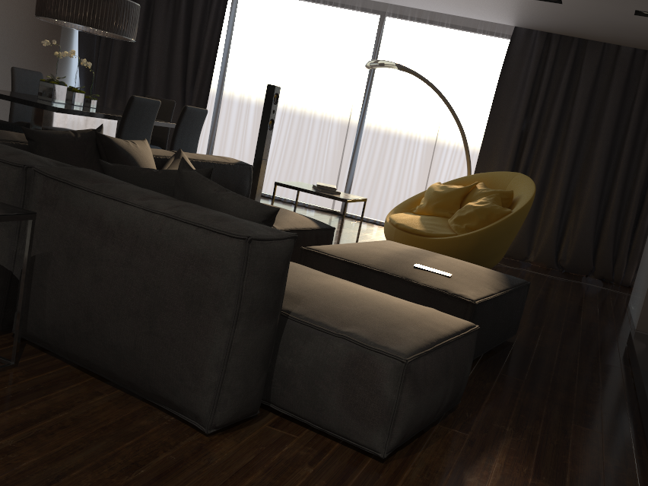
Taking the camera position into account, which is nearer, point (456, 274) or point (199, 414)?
point (199, 414)

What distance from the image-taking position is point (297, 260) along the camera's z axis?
169 inches

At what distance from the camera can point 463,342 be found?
260 centimetres

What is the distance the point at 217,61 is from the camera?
866 centimetres

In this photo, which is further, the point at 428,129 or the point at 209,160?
the point at 428,129

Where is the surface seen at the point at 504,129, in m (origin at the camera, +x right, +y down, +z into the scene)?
(2.02, -1.27, 7.35)

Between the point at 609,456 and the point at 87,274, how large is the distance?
212cm

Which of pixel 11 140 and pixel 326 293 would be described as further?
pixel 11 140

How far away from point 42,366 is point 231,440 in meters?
0.80

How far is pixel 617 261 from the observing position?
7185 mm

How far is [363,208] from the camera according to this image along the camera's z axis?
5.33 m

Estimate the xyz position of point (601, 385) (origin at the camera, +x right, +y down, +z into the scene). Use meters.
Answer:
(1.52, 0.78, 3.53)

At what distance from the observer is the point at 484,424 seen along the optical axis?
271 centimetres

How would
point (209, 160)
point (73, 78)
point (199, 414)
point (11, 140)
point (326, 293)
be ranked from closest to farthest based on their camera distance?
point (199, 414)
point (326, 293)
point (11, 140)
point (209, 160)
point (73, 78)

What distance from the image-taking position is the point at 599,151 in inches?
276

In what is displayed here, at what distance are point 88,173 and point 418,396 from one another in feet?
4.81

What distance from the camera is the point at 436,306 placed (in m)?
3.29

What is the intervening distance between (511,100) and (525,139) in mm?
466

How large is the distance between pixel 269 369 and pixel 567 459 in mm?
1204

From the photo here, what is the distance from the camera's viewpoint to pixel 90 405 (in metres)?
2.29

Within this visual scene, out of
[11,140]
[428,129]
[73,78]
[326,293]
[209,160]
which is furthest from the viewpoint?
[73,78]

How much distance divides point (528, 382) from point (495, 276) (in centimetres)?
73

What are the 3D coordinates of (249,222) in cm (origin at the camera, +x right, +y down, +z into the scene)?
(-25, -7, 227)
